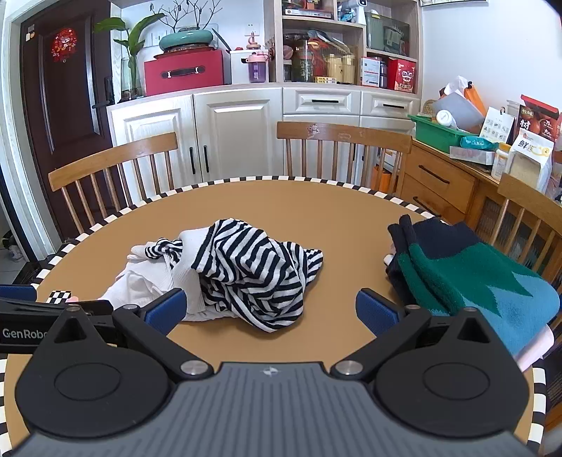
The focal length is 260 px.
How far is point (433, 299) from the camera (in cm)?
26.2
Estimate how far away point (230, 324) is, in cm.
30.7
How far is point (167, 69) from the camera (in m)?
1.01
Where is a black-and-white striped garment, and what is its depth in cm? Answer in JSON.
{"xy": [256, 276], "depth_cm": 27.7}
